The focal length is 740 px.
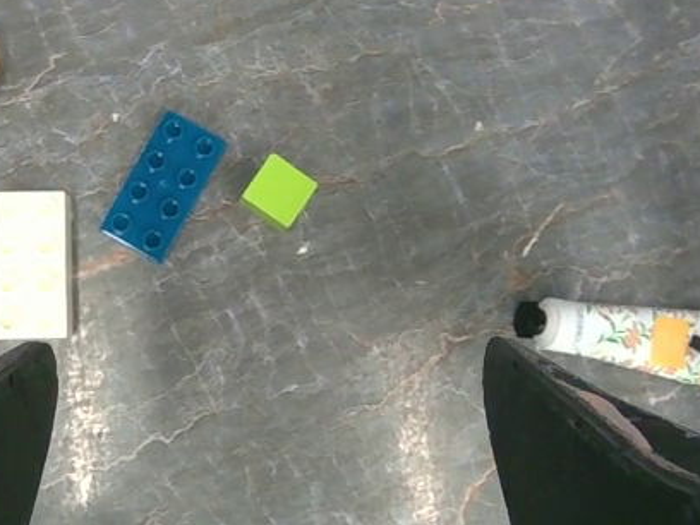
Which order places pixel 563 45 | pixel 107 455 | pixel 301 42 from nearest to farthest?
1. pixel 107 455
2. pixel 301 42
3. pixel 563 45

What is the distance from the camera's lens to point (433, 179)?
0.36m

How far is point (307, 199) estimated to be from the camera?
351 millimetres

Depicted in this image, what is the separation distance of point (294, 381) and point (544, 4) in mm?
225

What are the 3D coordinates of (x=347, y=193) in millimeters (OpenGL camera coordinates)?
(-2, 33, -355)

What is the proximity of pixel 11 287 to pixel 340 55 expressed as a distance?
18.6 centimetres

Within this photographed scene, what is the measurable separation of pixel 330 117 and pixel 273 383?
0.423ft

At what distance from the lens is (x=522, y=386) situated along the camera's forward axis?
129 millimetres

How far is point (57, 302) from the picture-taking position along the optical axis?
307mm

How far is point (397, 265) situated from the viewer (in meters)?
0.36

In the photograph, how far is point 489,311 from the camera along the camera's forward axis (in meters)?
0.37

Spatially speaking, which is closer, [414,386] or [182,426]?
[182,426]

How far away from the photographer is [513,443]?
132 mm

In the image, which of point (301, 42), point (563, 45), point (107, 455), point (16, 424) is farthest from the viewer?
point (563, 45)

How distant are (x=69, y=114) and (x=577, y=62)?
250 millimetres

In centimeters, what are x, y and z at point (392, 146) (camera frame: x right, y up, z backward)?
(1.9, 5.6, -36.1)

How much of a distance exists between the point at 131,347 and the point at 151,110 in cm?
11.0

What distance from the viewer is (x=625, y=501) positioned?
9.3cm

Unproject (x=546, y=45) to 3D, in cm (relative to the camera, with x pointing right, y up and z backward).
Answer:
(9.7, 10.8, -38.1)

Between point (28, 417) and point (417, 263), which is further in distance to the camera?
point (417, 263)

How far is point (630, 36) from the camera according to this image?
39.0 centimetres

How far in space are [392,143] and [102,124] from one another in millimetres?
137

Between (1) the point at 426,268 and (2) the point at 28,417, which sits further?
(1) the point at 426,268
